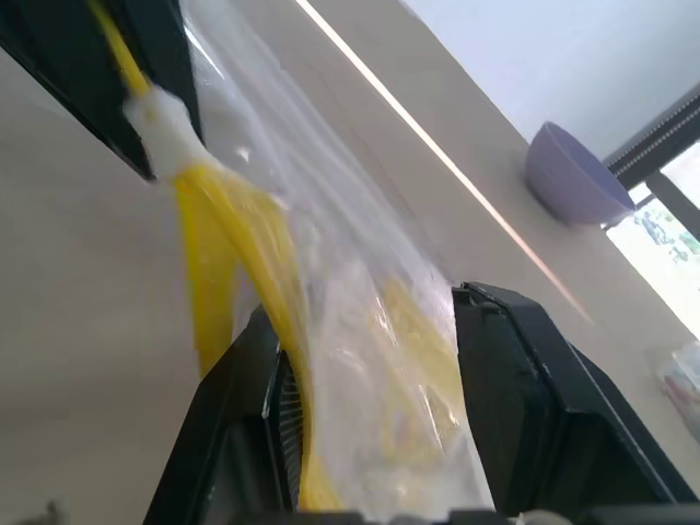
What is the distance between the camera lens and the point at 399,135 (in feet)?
1.14

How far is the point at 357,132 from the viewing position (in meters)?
0.30

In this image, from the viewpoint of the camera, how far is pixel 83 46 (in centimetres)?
7.3

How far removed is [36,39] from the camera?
7.1 centimetres

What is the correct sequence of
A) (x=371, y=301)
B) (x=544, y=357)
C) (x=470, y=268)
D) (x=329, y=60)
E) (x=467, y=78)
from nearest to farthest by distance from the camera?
(x=544, y=357)
(x=371, y=301)
(x=470, y=268)
(x=329, y=60)
(x=467, y=78)

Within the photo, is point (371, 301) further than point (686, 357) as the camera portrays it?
No

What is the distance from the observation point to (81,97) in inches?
2.97

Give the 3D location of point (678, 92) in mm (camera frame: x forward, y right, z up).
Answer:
(661, 520, 266)

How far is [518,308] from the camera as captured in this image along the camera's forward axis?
7.3 centimetres

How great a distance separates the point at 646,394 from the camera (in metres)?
0.31

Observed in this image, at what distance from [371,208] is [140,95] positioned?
151 mm

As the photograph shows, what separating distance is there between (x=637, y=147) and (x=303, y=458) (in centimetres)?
82.2

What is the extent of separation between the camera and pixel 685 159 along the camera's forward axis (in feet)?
2.23

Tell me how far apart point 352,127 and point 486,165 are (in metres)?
0.18

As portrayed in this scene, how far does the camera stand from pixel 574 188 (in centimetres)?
40.7

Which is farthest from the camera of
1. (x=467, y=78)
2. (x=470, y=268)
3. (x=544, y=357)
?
(x=467, y=78)

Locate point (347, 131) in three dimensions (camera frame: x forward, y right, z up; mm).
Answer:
(292, 1, 89)

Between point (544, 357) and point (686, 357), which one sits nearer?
point (544, 357)

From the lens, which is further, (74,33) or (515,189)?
(515,189)

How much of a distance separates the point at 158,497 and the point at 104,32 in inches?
2.98

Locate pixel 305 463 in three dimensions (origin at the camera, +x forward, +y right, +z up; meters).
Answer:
(0.074, -0.007, -0.035)

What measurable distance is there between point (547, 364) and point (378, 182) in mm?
219
